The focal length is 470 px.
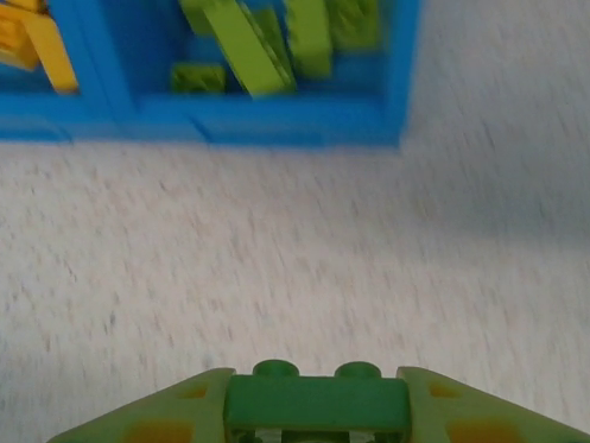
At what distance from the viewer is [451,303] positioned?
0.263 metres

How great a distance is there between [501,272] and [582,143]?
0.321 feet

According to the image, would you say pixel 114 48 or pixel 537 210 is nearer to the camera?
pixel 114 48

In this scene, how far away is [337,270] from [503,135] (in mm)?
134

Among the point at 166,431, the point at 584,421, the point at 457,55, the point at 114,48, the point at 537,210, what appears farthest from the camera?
the point at 457,55

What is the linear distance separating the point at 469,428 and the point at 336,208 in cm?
21.7

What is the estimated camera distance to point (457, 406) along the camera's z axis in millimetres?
73

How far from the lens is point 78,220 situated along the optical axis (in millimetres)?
296

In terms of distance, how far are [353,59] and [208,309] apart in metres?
0.181

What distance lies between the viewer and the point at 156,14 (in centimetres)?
26.3

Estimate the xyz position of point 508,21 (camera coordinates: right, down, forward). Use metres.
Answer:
(0.143, -0.133, 0.304)

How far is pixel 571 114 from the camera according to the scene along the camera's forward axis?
284mm

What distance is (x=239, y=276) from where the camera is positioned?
278mm

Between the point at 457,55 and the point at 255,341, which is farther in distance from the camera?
the point at 457,55

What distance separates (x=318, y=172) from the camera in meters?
0.289

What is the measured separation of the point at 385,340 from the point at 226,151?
15.1 centimetres

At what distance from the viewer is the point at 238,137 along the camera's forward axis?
26.4 cm

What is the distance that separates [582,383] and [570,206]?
0.330 feet

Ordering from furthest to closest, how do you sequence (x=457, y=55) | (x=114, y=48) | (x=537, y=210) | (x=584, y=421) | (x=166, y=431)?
1. (x=457, y=55)
2. (x=537, y=210)
3. (x=584, y=421)
4. (x=114, y=48)
5. (x=166, y=431)

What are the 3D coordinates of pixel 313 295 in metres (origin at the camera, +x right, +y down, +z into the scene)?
(0.011, 0.043, 0.271)

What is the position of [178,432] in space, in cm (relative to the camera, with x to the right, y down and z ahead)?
(-1.8, 3.2, 7.1)

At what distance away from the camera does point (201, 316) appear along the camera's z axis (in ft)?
0.900

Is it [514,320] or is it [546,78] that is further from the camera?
[546,78]
